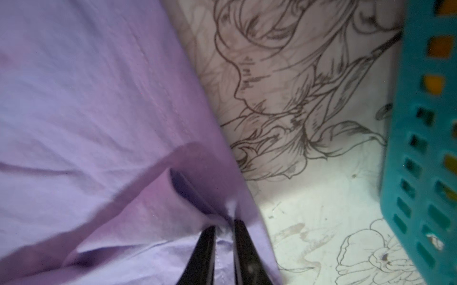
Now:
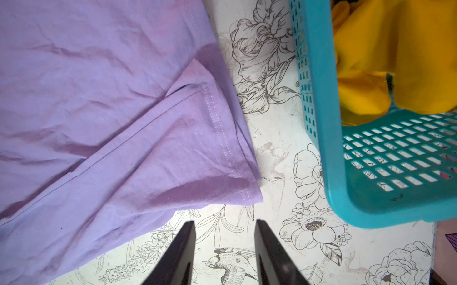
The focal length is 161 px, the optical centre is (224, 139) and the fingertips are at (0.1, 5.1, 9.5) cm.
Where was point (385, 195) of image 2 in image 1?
out of view
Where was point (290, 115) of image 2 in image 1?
[350, 177]
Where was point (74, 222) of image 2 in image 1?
out of view
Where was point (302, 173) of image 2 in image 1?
[352, 259]
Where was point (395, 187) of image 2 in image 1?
out of view
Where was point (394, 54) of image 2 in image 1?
out of view
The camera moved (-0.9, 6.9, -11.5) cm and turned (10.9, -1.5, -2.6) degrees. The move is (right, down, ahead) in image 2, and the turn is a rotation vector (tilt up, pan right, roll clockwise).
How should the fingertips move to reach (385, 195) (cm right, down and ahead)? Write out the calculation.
Match in image 1: out of view, so can't triangulate
Depth: about 11.9 cm
Right of the camera: about 11.9 cm
Down from the camera: about 3.9 cm
Offset = (right, down, depth) - fingertips = (11.9, 3.9, 11.9) - (0.1, 5.1, 9.5) = (11.8, -1.2, 2.4) cm
Between the fingers? no
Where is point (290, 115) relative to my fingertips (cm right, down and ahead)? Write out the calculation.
Match in image 1: (350, 177)
Lens distortion: small
With the camera's turn undone = (350, 177) rotated by (-10.9, 1.5, 2.6) degrees = (364, 219)
Shift in y = 219 - 115 = 104 px
Pixels from centre = 219 - 139 = 80 px
Depth = (focal length * move down - pixels from centre * move ahead) / shift = (161 * 6.9 - 80 * (-11.5)) / 104 = (1110.9 - (-920)) / 104 = 2030.9 / 104 = 19.5 cm
Right of the camera = (x - centre x) * depth / focal length = (290 - 224) * 19.5 / 161 = 8.0 cm
Down from the camera = (y - centre y) * depth / focal length = (115 - 139) * 19.5 / 161 = -2.9 cm
Offset = (right, down, depth) - fingertips = (8.0, -2.9, 19.5) - (0.1, 5.1, 9.5) = (7.9, -8.0, 10.0) cm
Between the fingers? no
